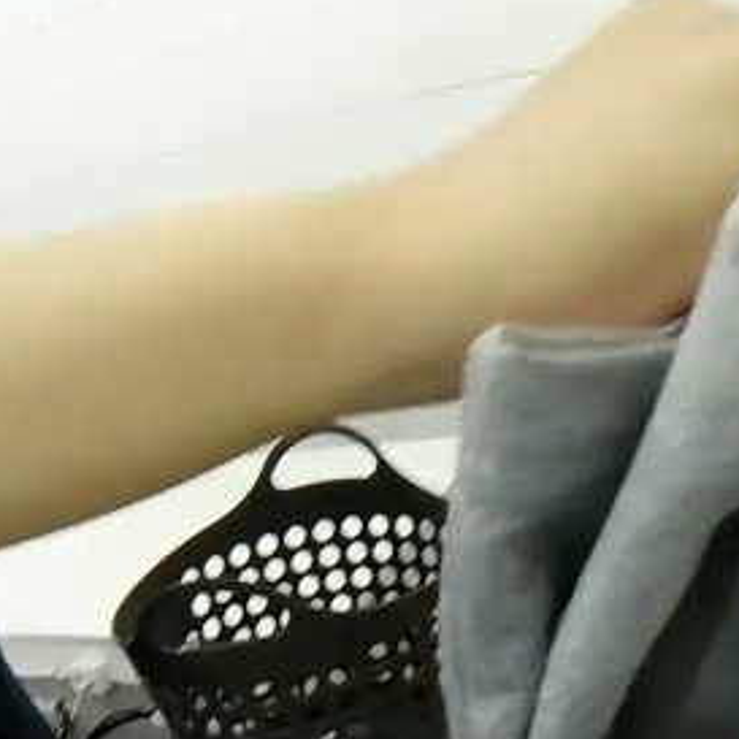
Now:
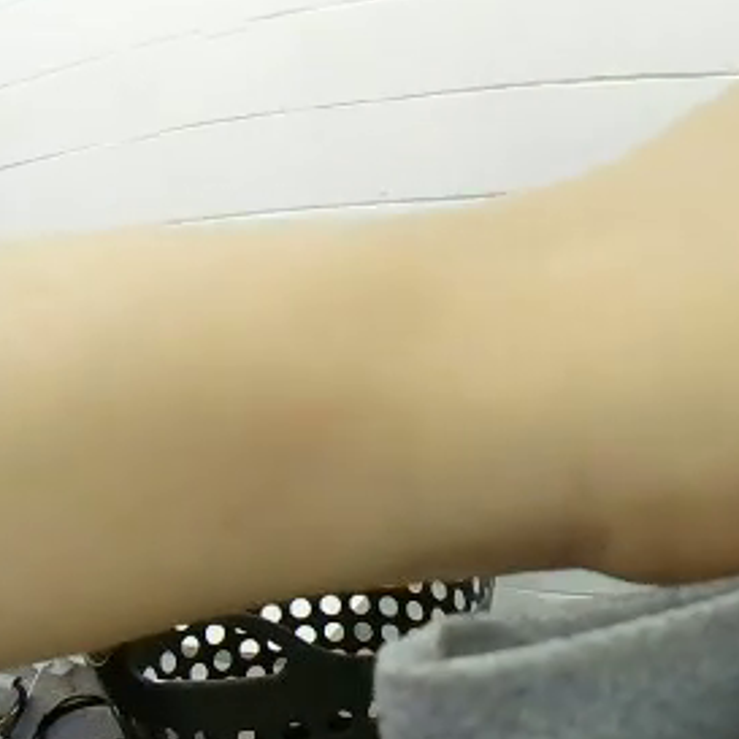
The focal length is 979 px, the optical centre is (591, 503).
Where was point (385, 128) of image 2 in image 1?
[361, 135]
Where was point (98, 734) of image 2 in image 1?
out of view
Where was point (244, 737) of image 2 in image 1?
[261, 688]
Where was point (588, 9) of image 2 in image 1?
[544, 1]
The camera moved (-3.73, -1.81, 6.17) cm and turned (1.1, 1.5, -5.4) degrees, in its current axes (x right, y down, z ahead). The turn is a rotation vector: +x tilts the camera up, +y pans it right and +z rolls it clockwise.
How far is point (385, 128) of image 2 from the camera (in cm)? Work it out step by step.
Same point in image 1: (361, 135)
Lens distortion: too large to triangulate
Depth by eye ≈ 164.1 cm
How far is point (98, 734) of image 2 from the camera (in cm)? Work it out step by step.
Same point in image 1: out of view, so can't triangulate
Depth by eye ≈ 217.4 cm
